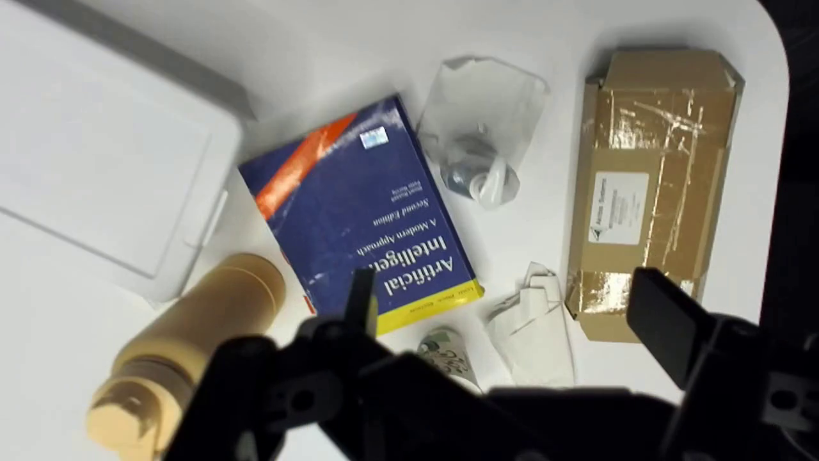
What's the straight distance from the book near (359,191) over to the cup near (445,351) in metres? 0.206 metres
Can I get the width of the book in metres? 0.184 metres
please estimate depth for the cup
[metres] 0.532 metres
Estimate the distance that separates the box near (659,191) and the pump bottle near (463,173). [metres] 0.196 metres
